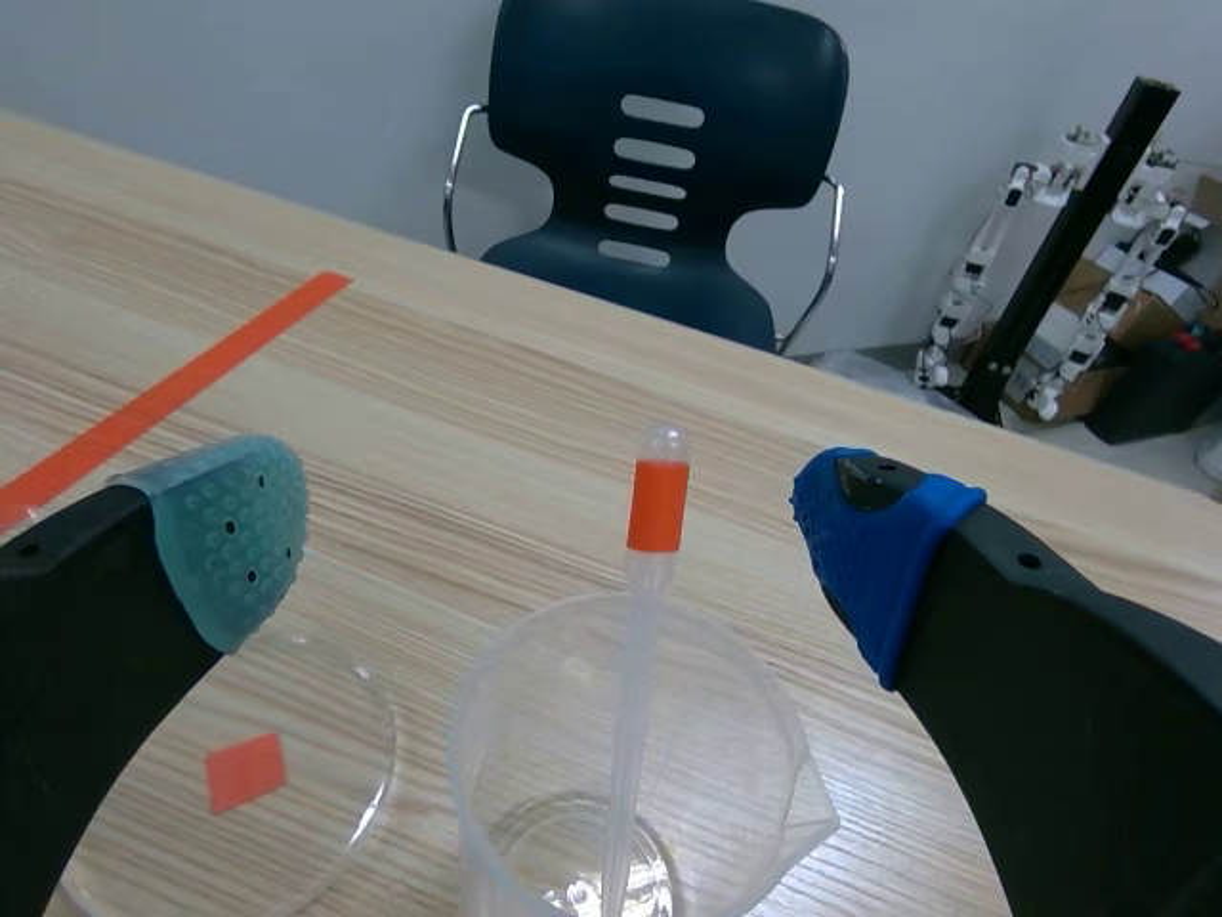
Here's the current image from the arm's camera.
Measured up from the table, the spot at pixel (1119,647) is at 19.0 centimetres.
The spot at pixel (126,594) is 16.4 centimetres above the table.
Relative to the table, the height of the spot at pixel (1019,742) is 17.1 centimetres.
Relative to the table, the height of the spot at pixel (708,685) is 8.2 centimetres.
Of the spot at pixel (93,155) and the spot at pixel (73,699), the spot at pixel (93,155) is lower.
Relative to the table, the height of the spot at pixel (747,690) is 8.9 centimetres.
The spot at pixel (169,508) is 16.9 centimetres above the table.
